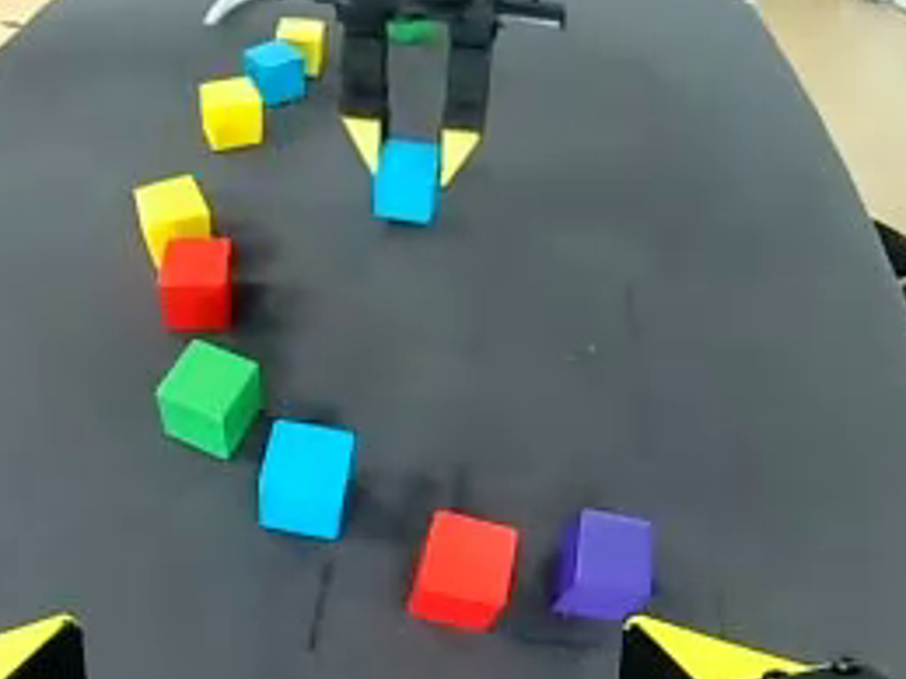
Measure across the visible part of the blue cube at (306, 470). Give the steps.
Actual span ≈ 4.1 cm
Edges: (295, 534), (315, 424)
Span in the image = √((315 − 295)² + (534 − 424)²) = 112 px
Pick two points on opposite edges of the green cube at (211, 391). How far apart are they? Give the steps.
Actual span ≈ 4.0 cm
Edges: (189, 446), (228, 352)
Span in the image = √((228 − 189)² + (446 − 352)²) = 102 px
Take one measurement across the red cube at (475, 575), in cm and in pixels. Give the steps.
Actual span ≈ 3.1 cm
Edges: (419, 561), (511, 584)
Span in the image = √((511 − 419)² + (584 − 561)²) = 95 px
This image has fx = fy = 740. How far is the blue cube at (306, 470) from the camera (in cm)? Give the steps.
Depth = focal length × actual span / span in the image = 740 × 4.1 / 112 = 27.1 cm
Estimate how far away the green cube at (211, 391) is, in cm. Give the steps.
Depth = focal length × actual span / span in the image = 740 × 4.0 / 102 = 29.0 cm
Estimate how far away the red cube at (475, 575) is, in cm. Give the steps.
Depth = focal length × actual span / span in the image = 740 × 3.1 / 95 = 24.1 cm
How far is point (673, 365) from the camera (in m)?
0.34
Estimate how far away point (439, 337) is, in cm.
33.8
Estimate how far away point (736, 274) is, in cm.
38.2
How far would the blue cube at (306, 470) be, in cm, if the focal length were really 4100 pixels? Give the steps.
Depth = focal length × actual span / span in the image = 4100 × 4.1 / 112 = 150.1 cm
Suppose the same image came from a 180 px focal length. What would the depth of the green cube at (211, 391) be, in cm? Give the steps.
Depth = focal length × actual span / span in the image = 180 × 4.0 / 102 = 7.1 cm
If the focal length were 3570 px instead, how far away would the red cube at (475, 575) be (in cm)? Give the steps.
Depth = focal length × actual span / span in the image = 3570 × 3.1 / 95 = 116.5 cm
